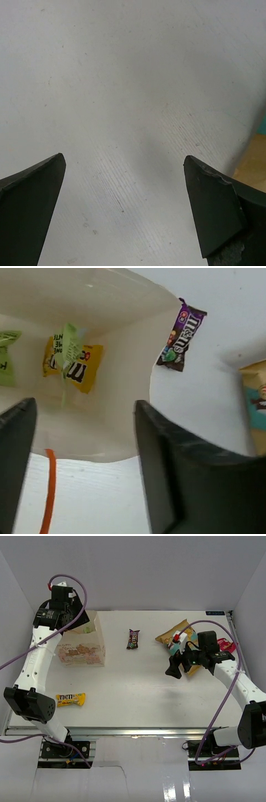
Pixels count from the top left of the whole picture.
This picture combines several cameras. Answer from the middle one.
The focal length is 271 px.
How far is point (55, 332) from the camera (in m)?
0.421
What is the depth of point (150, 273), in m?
0.477
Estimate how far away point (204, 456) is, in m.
0.071
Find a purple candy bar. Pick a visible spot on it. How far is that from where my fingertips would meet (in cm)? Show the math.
Where the fingertips would meet: pixel (84, 405), depth ~ 14.9 cm
Purple candy bar: pixel (181, 337), depth ~ 46.6 cm
Forward = object depth - fingertip depth = 46.6 - 14.9 = 31.7 cm
Right of the fingertips ~ 15.7 cm
Down from the fingertips ~ -8.2 cm
Straight-line distance = sqrt(forward**2 + right**2 + down**2) = sqrt(31.7**2 + 15.7**2 + (-8.2)**2) = 36.3 cm
